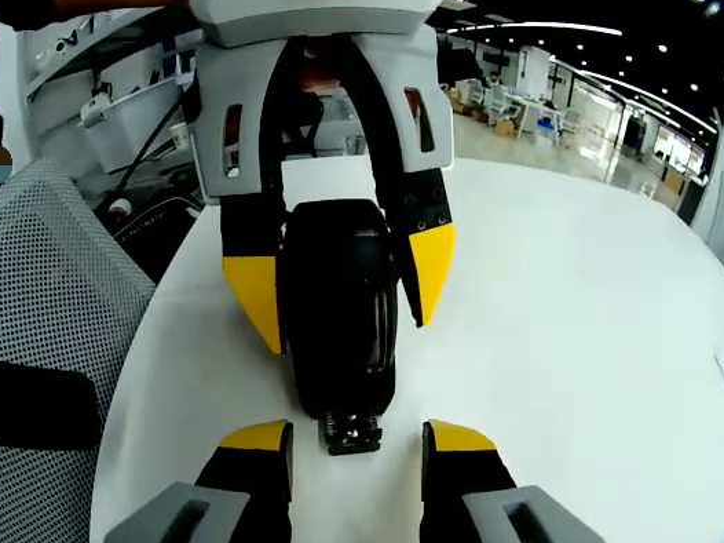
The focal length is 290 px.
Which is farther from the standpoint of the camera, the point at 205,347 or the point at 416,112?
the point at 205,347

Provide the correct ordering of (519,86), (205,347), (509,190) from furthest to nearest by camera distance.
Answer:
1. (519,86)
2. (509,190)
3. (205,347)

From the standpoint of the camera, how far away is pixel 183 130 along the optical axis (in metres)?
0.814

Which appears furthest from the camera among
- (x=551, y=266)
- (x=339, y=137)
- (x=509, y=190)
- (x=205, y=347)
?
(x=339, y=137)

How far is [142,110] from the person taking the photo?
2.413ft

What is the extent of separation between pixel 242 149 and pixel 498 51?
6.132 meters

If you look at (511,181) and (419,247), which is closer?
(419,247)

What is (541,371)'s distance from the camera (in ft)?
0.506

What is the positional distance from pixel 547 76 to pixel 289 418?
5.884 meters

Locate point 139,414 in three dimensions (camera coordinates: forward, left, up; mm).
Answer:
(125, 137, -87)

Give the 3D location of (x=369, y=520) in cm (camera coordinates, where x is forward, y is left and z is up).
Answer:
(9.7, -0.4, -11.2)

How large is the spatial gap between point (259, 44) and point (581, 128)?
5.562m

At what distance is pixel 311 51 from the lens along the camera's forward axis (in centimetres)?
9.8

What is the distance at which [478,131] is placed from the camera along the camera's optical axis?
333.0 centimetres

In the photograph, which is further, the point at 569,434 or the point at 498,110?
the point at 498,110

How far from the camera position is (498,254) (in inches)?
9.61

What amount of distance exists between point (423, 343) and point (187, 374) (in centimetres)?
15.1

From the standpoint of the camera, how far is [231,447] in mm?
75

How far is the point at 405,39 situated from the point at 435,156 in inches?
1.93

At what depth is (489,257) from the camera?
24.0 centimetres

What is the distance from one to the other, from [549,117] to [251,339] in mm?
4842

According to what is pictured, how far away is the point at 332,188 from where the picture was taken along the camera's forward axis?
36.3 centimetres

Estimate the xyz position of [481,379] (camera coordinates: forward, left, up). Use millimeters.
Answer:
(153, -70, -63)
